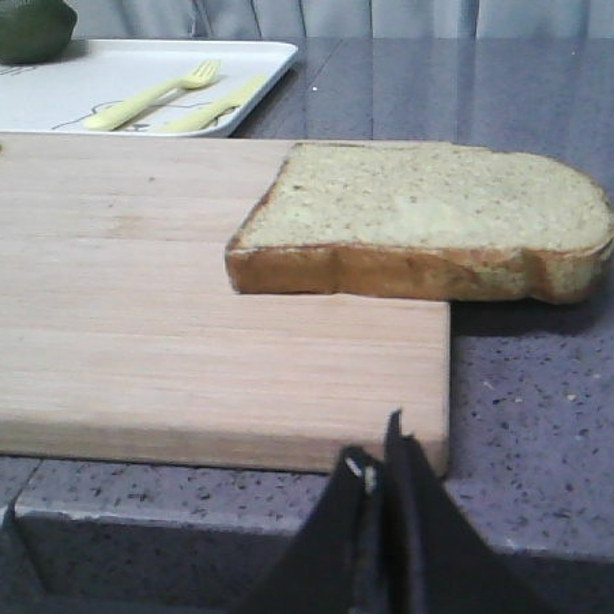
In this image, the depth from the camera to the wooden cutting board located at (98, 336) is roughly 0.226 m.
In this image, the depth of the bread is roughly 0.256 m.
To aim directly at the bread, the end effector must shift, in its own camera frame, up.
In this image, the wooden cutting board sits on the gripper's left.
